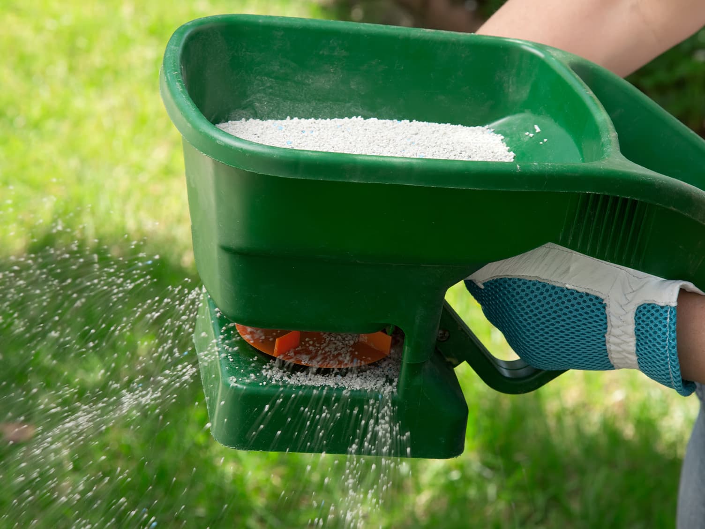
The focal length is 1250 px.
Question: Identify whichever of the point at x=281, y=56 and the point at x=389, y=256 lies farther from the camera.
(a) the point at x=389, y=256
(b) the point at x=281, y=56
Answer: b

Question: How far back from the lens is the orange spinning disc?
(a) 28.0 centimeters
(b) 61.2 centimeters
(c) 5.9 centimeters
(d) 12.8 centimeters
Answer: b

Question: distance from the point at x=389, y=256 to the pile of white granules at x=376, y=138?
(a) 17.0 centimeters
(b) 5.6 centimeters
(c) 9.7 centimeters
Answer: c

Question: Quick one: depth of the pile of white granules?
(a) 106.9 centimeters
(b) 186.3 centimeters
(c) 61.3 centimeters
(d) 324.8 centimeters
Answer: c

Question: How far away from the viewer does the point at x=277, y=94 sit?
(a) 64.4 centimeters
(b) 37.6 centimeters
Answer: a

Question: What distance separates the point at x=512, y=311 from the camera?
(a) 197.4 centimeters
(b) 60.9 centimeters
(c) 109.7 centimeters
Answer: b

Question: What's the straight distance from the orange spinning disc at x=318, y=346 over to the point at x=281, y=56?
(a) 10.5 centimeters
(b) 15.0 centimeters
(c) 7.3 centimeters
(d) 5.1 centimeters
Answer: b

